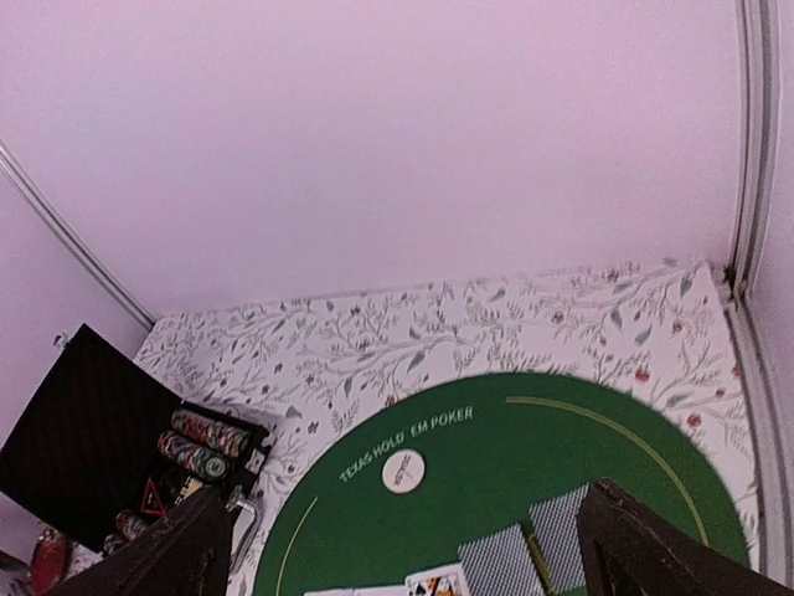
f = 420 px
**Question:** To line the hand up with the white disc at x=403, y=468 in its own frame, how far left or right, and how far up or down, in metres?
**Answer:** right: 0.005 m / down: 0.253 m

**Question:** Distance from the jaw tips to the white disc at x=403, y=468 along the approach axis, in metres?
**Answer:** 0.239 m

